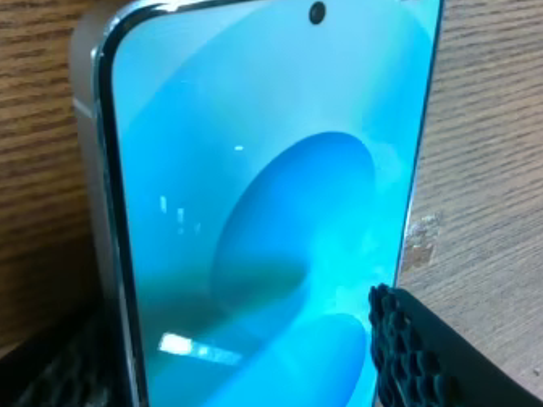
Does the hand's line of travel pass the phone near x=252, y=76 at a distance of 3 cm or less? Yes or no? No
